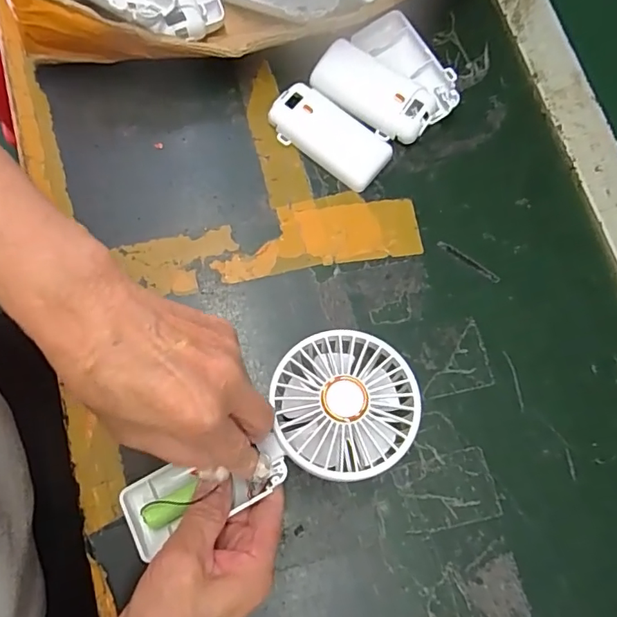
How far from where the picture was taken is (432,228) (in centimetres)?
37.5

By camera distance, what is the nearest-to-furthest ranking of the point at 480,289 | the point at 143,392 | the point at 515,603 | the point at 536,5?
the point at 143,392
the point at 515,603
the point at 480,289
the point at 536,5

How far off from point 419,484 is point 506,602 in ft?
0.286

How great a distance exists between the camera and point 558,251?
37.4cm

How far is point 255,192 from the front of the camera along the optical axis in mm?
368

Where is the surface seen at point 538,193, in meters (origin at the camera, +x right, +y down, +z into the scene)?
(0.173, -0.086, 0.385)

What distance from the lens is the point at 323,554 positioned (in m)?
0.307

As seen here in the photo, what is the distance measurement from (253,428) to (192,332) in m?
0.062

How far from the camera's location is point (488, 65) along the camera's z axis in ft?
1.352

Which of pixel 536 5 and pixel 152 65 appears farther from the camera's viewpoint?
pixel 536 5

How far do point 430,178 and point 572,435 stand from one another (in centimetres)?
20.9

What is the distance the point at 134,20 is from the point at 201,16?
55 millimetres

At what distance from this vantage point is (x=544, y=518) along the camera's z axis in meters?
0.325

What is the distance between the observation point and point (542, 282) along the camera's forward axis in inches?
14.52

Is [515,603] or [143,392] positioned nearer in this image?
[143,392]

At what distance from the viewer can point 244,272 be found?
354mm

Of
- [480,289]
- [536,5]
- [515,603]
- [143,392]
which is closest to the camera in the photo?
[143,392]

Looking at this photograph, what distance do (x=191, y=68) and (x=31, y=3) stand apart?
11.2cm

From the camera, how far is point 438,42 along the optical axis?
16.33 inches

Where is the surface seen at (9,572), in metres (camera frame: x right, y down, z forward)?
(-0.154, 0.135, 0.242)

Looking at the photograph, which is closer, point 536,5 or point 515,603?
point 515,603

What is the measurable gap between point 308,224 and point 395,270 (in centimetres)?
7.2

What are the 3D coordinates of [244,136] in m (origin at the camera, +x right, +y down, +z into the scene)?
(-0.050, -0.130, 0.380)
